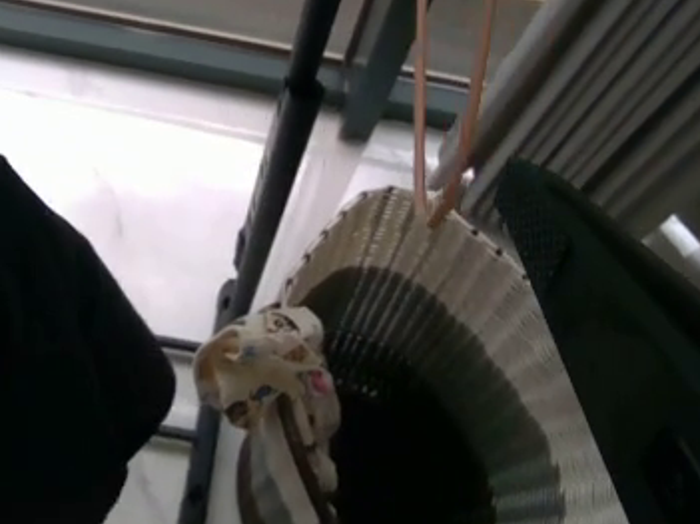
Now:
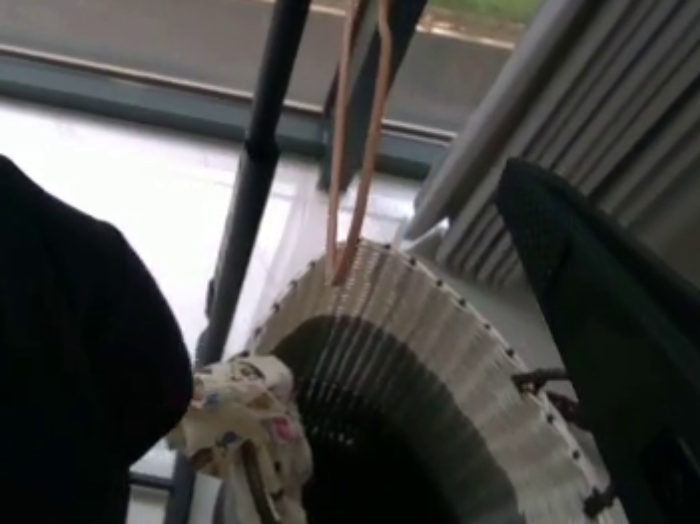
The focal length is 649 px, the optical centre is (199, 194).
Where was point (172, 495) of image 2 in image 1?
[196, 446]
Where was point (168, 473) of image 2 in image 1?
[192, 425]
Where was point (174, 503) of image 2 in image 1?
[198, 455]
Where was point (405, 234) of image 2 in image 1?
[429, 184]
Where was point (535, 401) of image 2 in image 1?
hidden
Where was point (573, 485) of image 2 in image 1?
hidden
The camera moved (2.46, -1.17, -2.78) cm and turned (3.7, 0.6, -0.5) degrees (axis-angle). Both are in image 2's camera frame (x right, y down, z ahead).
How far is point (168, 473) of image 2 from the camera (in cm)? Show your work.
In image 1: (192, 425)
Lens distortion: small
With the camera's turn undone = (192, 425) rotated by (-3.7, -0.6, 0.5) degrees = (183, 473)
Disparity in x = 183 - 168 = 15 px
Pixels from centre = 183 - 199 = -16 px
Depth = (focal length * move right - pixels from centre * move ahead) / disparity = (649 * 2.46 - (-16) * (-2.78)) / 15 = (1596.54 - 44.48) / 15 = 1552.06 / 15 = 103.5 cm
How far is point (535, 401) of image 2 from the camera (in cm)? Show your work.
In image 1: hidden, so can't triangulate
Estimated depth ≈ 78.1 cm
